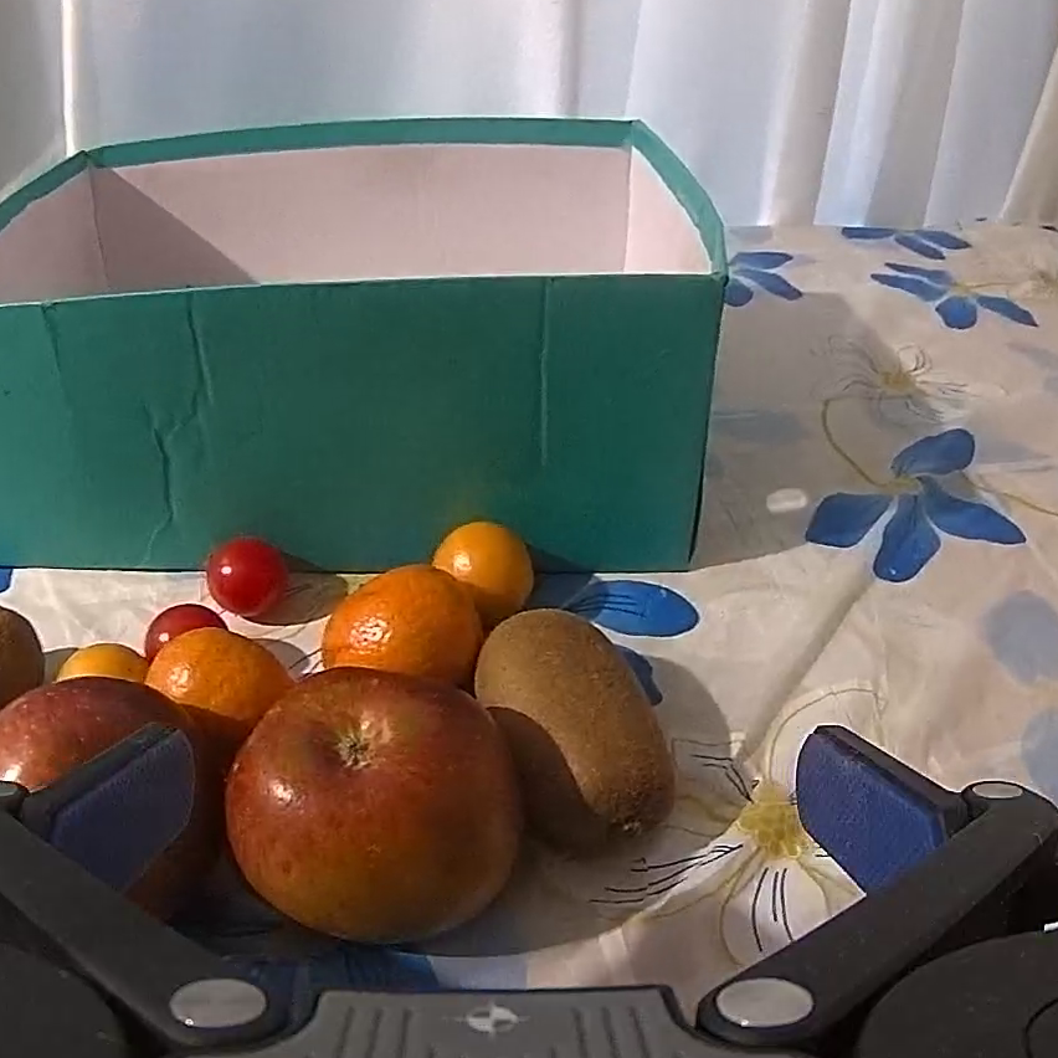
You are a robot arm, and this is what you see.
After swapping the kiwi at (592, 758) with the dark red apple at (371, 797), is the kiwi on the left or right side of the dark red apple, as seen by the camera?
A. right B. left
B.

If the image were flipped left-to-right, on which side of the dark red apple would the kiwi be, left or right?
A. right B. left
B.

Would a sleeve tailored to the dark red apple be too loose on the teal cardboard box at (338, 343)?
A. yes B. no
B.

